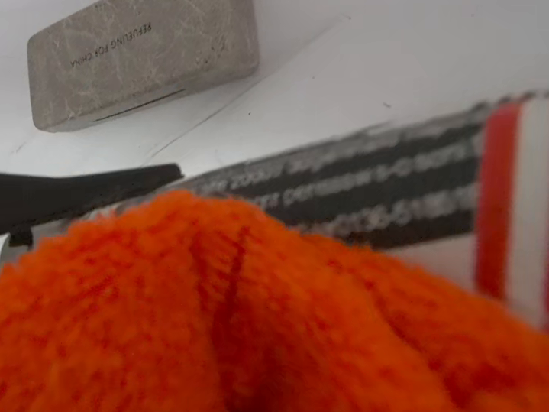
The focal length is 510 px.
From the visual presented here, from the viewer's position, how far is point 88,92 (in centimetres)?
30.3

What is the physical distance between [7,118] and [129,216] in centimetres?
37.6

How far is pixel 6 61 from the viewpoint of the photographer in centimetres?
38.1

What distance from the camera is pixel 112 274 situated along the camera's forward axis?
0.207 feet

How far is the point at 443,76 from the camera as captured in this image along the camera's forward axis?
0.848ft

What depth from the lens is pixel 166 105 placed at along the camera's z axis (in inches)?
12.54

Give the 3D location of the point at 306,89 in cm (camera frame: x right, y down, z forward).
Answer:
(1.4, -5.9, 28.3)

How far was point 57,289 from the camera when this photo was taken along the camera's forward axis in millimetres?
60

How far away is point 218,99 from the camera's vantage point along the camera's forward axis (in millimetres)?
303

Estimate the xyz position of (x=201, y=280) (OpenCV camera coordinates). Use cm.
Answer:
(-1.1, 0.9, 7.0)

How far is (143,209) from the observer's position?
71 millimetres

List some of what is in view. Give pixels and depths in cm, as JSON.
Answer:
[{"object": "beige hard case", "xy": [143, 38], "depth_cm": 28.5}]

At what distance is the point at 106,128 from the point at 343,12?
0.169 meters
